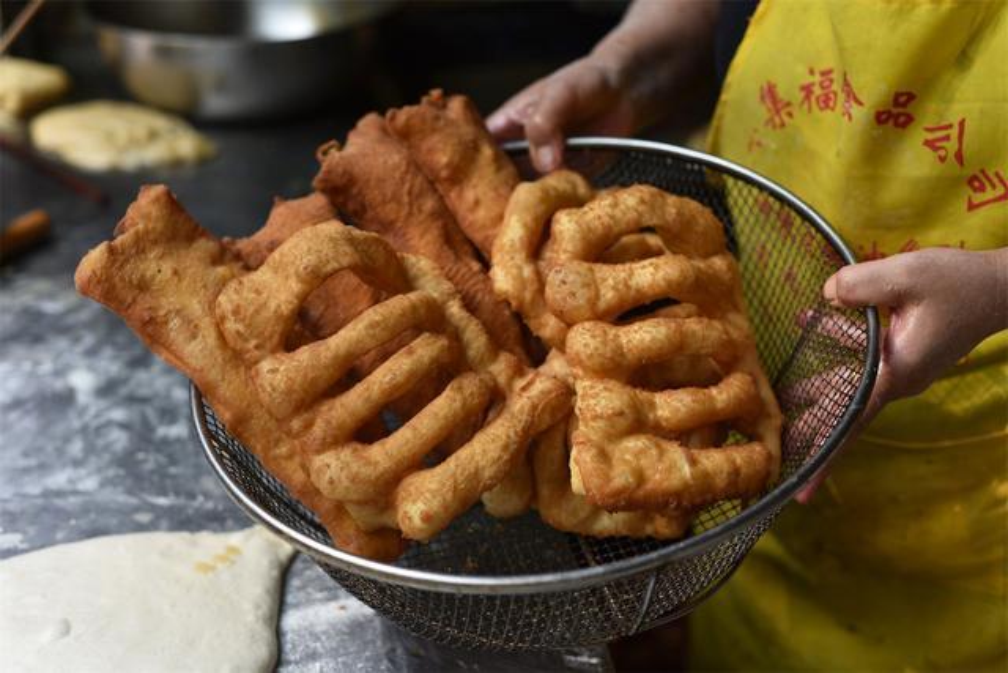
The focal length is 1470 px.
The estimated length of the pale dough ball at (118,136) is nineteen centimetres.
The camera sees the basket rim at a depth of seventy-four centimetres.
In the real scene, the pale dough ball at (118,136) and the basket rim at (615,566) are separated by ninety-four centimetres, point to point.
